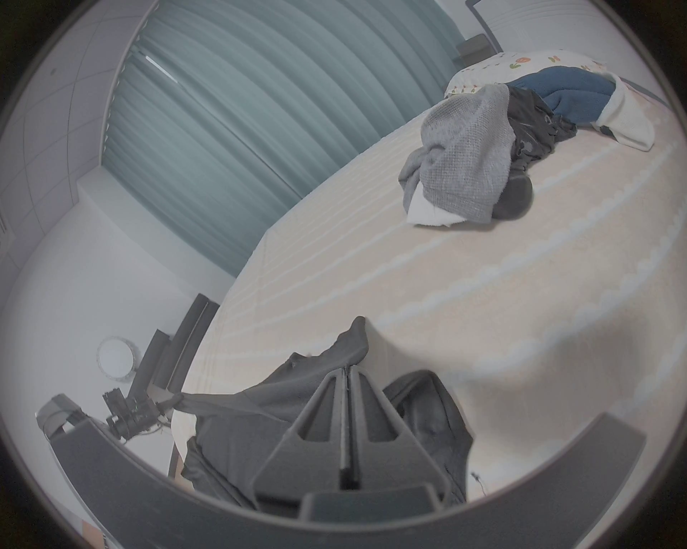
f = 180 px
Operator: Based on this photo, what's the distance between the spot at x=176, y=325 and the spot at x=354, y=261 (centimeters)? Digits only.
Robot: 233.2
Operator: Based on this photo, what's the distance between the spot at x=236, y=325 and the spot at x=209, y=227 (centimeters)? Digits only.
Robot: 176.5
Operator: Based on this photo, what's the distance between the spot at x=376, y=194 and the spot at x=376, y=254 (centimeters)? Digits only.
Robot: 22.3
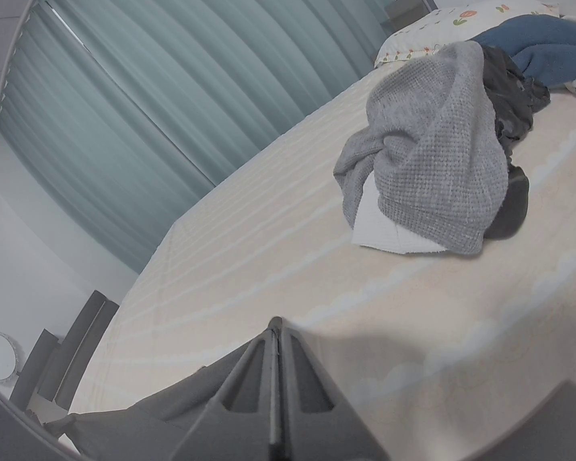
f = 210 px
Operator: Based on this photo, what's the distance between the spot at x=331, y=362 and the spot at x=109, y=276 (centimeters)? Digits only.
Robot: 250.4
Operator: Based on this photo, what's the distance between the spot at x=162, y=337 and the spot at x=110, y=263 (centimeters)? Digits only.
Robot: 219.4
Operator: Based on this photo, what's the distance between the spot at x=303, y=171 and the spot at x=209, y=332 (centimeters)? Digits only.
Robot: 38.2
